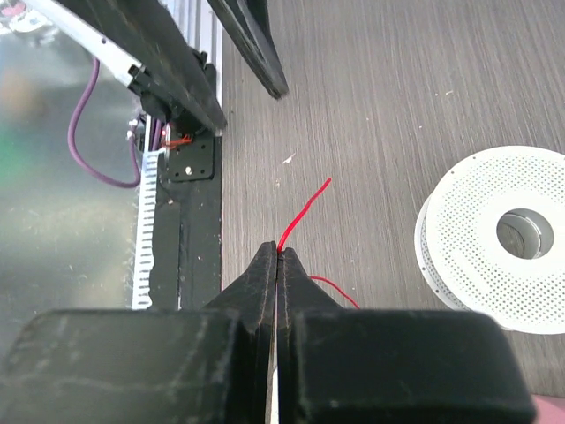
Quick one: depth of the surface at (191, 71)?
The estimated depth of the surface at (191, 71) from the camera is 14 cm.
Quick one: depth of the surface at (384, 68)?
The estimated depth of the surface at (384, 68) from the camera is 51 cm.
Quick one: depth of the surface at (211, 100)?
The estimated depth of the surface at (211, 100) from the camera is 15 cm.
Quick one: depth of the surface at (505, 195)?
The estimated depth of the surface at (505, 195) from the camera is 37 cm.
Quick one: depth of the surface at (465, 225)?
The estimated depth of the surface at (465, 225) from the camera is 37 cm.
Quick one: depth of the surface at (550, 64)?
The estimated depth of the surface at (550, 64) from the camera is 47 cm.
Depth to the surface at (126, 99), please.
Relative to the camera, the surface at (126, 99) sits at a depth of 57 cm.
